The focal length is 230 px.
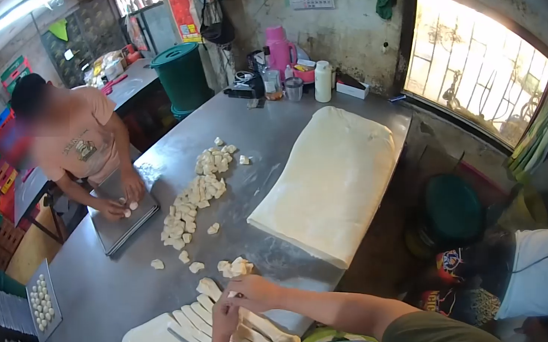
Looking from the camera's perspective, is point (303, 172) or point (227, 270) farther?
point (303, 172)

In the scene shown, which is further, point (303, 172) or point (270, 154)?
point (270, 154)

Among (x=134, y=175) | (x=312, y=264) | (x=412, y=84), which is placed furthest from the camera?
(x=412, y=84)

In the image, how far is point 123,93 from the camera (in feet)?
6.305

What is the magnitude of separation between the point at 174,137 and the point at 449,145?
172.8cm

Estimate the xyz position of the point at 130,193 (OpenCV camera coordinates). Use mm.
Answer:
(-628, 94, 859)

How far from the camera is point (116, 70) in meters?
2.295

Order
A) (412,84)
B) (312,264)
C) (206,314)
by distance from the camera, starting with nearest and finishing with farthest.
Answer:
(206,314)
(312,264)
(412,84)

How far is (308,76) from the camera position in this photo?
1.275 m

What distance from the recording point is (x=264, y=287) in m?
0.433

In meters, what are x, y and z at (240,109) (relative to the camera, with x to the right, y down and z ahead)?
(-0.196, -0.368, 1.314)

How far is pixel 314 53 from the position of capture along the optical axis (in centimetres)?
134.7

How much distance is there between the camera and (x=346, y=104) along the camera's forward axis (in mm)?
1278

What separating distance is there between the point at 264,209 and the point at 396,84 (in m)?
1.065

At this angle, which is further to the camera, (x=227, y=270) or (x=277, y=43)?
(x=277, y=43)

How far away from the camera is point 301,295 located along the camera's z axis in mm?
417

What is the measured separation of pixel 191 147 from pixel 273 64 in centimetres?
67.7

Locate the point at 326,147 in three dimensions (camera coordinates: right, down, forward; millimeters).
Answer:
(225, -103, 967)

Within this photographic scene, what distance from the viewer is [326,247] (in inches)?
28.45

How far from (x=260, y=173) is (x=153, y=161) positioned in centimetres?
61.4

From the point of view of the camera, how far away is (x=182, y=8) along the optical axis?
1594 mm

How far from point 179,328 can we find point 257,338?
0.258 metres

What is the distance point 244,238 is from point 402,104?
45.90 inches
